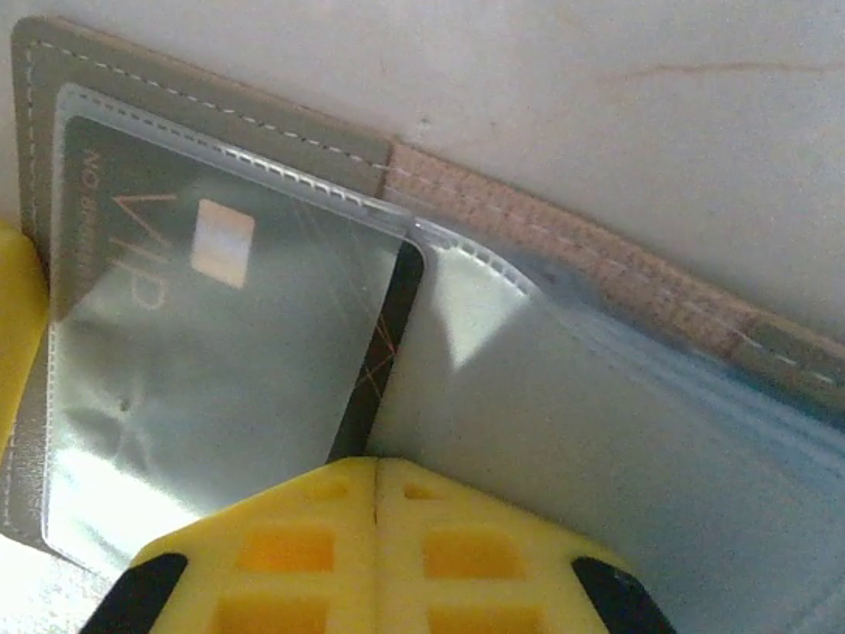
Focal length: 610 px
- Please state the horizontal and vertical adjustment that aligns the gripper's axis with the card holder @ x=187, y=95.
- left 2.6cm, up 5.6cm
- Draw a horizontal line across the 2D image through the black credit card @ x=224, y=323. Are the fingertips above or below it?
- below
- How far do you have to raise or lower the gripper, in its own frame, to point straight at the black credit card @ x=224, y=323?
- up 2.4cm
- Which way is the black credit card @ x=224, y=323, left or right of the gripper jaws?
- left
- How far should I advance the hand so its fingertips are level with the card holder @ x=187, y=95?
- about 1.6cm
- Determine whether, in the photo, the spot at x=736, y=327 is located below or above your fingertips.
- above
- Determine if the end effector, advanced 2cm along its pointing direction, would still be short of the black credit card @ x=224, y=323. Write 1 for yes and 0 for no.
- 0
